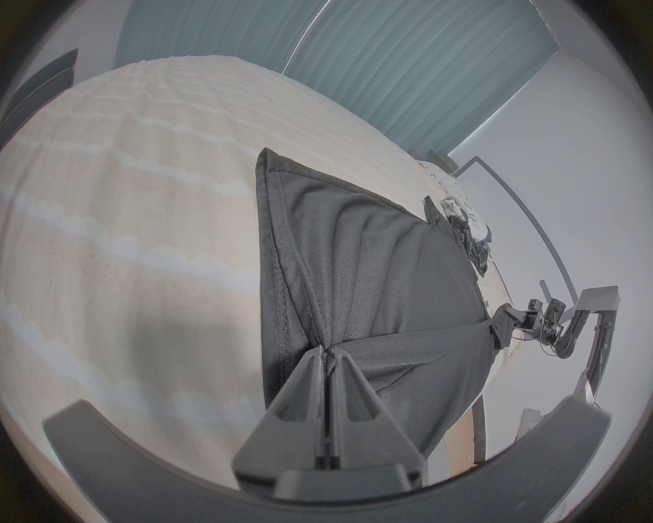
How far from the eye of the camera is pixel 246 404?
7.2cm

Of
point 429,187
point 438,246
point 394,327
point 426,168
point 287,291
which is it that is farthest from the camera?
point 426,168

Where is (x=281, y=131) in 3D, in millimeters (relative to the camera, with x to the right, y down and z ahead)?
(-74, -213, 245)

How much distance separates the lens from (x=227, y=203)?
0.127m

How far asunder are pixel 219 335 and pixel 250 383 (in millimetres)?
31

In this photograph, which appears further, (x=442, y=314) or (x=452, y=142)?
(x=452, y=142)

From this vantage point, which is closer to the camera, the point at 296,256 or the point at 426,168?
the point at 296,256

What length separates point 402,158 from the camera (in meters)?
0.820

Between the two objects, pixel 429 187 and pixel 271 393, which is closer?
pixel 271 393

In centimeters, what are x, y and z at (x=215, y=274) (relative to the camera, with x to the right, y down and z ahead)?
(-6.8, 0.8, 9.8)

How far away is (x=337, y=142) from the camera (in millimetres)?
356

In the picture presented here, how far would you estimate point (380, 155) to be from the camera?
1.735 ft

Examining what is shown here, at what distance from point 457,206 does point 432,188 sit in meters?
0.286

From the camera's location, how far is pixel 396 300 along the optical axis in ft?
0.547

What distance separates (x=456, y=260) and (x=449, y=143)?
1.894 m

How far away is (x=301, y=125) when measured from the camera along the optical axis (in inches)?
12.09

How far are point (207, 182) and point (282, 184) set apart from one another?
0.237ft

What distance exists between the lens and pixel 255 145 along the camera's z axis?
0.187 metres

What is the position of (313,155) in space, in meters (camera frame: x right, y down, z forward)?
(-0.019, -0.166, 0.252)

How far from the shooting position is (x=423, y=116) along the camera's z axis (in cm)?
120.0

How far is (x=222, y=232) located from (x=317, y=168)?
17.6 cm

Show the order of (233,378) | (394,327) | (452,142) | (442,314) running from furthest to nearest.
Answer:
(452,142) > (442,314) > (394,327) > (233,378)

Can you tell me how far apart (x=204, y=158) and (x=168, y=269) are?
0.390 feet
